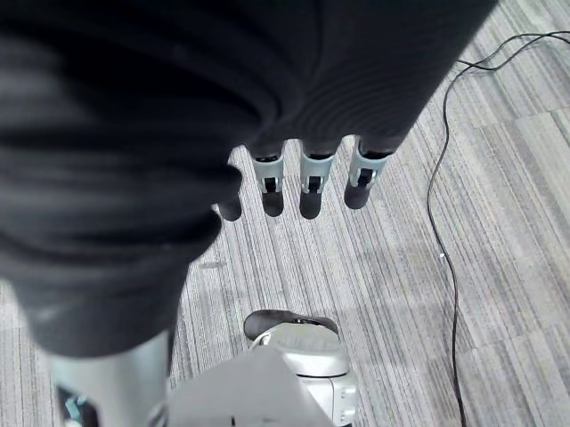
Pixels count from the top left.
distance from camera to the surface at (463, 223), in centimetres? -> 61.7 cm
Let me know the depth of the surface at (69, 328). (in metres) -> 0.061 m
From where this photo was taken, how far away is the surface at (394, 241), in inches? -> 24.2 in
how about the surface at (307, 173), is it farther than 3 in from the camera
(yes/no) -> Yes
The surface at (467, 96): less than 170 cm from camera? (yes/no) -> Yes
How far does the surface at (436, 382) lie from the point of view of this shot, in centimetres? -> 55.0 cm
